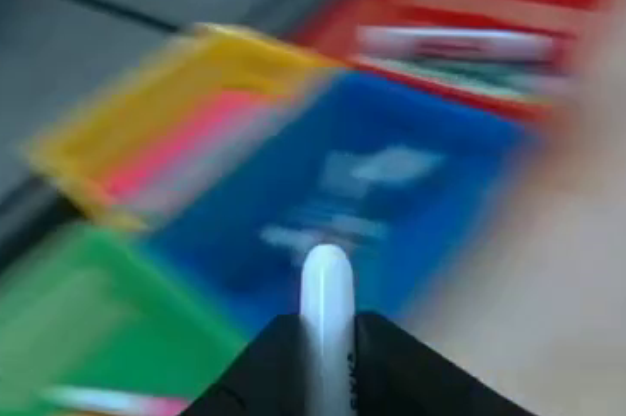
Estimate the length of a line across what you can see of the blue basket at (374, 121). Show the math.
Real size ≈ 11.1 cm
Edges: (284, 128), (419, 287)
Apparent size = √((419 - 284)² + (287 - 128)²) = 209 px
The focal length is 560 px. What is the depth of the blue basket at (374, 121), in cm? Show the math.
Distance from the camera = focal length · real size / apparent size = 560 · 11.1 / 209 = 29.7 cm
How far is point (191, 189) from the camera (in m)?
0.27
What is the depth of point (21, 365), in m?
0.28
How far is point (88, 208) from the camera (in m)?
0.29
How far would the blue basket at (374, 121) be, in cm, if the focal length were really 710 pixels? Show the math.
Distance from the camera = focal length · real size / apparent size = 710 · 11.1 / 209 = 37.7 cm
